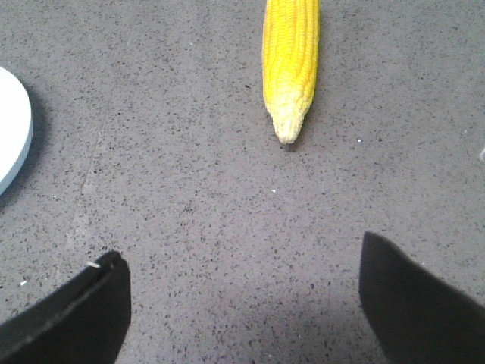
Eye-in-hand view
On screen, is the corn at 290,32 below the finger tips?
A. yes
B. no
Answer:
B
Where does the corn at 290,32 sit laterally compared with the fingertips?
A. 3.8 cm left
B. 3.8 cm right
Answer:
B
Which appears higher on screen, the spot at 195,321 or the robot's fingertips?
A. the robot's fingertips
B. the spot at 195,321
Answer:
A
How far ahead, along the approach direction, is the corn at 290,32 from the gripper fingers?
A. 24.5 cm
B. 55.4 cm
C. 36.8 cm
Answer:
A
